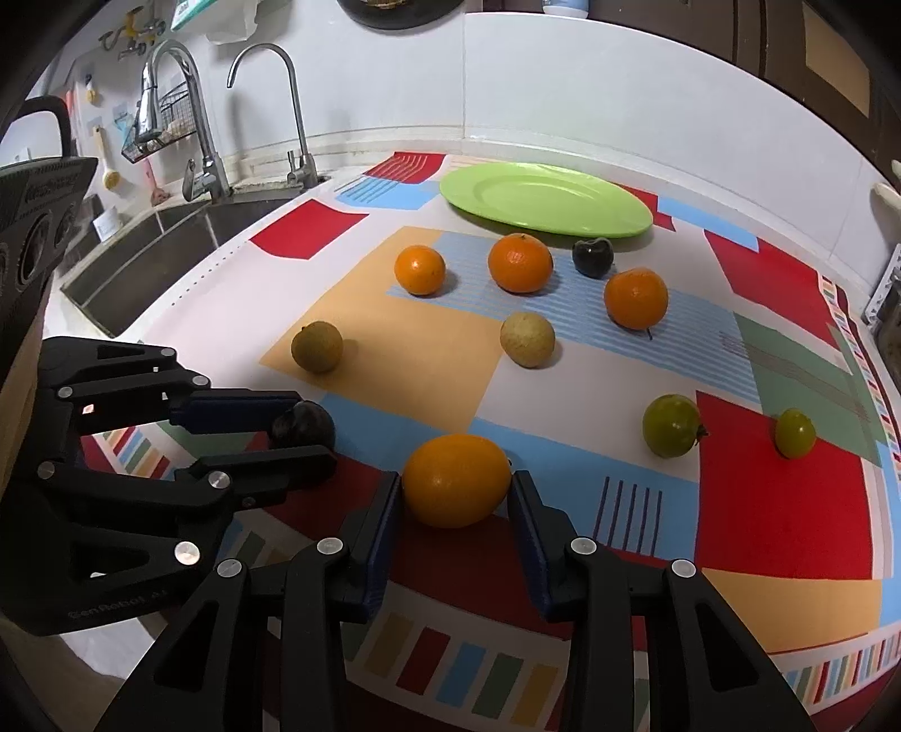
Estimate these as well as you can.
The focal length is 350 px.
Prompt: camera to the large orange seen at (x=458, y=476) distance pls
In inches, please.
Response: 4.0 inches

Prompt: need width of the large orange seen at (x=458, y=476)
In inches, please.
Response: 1.4 inches

